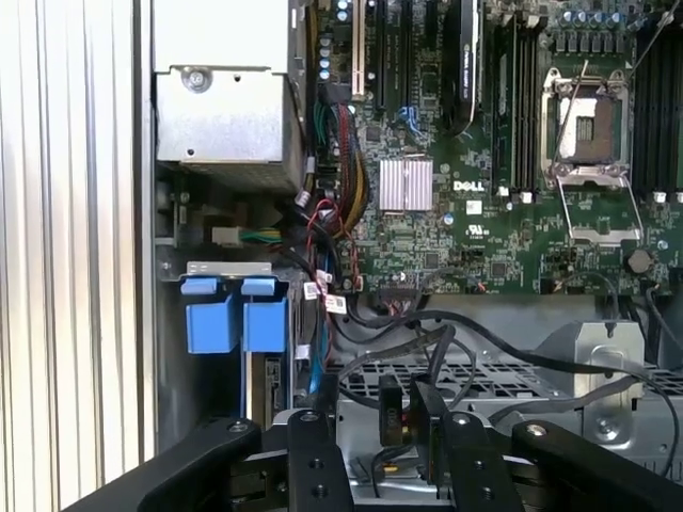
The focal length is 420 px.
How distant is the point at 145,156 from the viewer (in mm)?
203

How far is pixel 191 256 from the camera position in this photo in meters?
0.246

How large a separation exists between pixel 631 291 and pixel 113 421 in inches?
18.59

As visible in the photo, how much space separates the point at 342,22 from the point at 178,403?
310 mm

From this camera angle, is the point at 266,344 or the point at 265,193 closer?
the point at 266,344

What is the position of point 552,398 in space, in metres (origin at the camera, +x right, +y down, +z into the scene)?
(0.145, 0.094, 0.288)

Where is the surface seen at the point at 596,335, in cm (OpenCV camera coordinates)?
(17.4, 5.0, 28.6)

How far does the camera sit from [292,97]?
242mm

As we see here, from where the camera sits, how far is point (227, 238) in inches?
10.63

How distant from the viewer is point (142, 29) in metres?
0.200

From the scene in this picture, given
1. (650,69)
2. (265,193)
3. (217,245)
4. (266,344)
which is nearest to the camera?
(266,344)

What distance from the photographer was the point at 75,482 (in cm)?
37.3

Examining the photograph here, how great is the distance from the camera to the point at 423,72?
35.1 centimetres

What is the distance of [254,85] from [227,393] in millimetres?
247

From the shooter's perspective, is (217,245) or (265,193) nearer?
(217,245)

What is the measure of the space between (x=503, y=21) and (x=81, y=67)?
1.175ft

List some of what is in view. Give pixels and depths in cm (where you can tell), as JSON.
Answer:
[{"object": "disk wire plug", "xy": [390, 410]}, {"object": "power supply box", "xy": [219, 107], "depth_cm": 20.8}]

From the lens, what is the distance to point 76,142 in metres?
0.363
